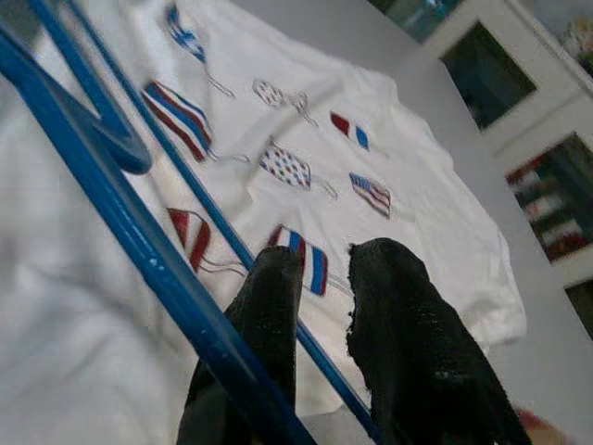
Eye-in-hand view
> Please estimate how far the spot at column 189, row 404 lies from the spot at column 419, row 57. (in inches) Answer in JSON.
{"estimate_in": 34.2}
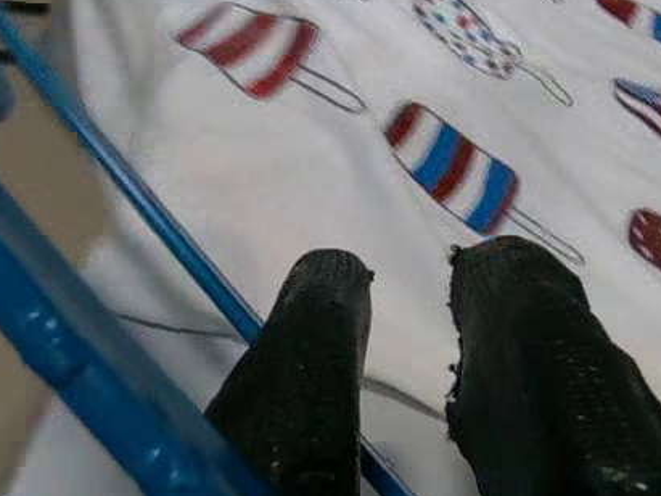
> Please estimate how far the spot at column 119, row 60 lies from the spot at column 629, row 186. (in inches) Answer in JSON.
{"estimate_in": 7.5}
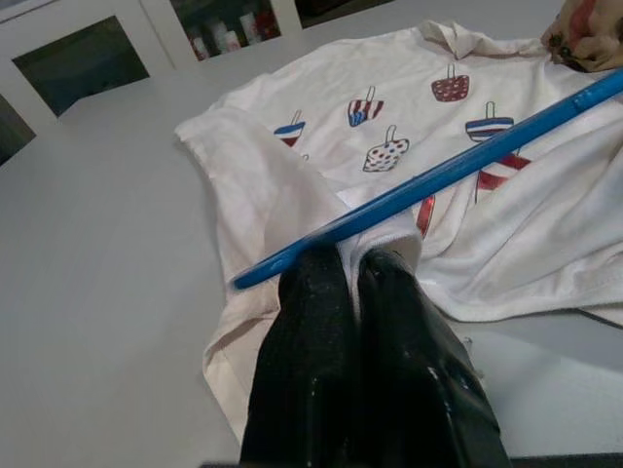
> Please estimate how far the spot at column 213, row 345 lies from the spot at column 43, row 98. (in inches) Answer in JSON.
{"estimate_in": 40.4}
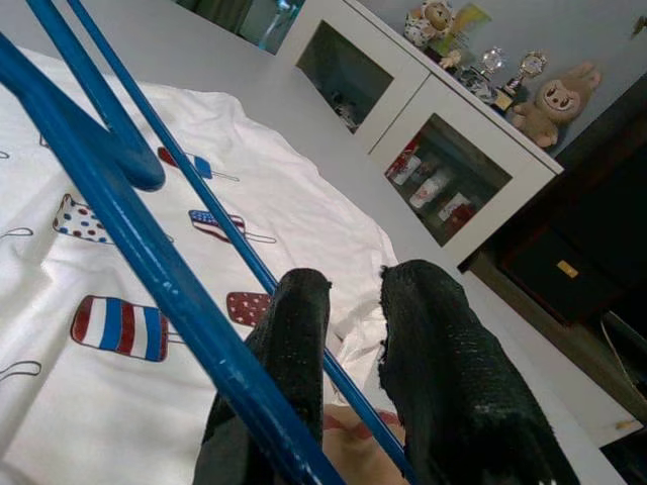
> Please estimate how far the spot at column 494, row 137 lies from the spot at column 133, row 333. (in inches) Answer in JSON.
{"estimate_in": 37.7}
